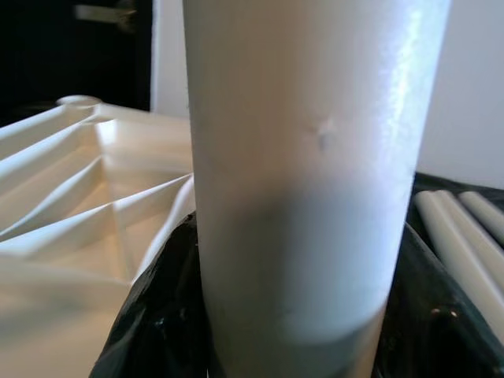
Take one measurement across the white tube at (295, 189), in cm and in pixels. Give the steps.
Physical size: about 3.8 cm
Edge pixels: (195, 189), (409, 189)
Size in the image = 409 - 195 = 214 px
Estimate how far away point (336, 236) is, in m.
0.052
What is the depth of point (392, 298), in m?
0.061
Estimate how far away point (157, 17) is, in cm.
56.6
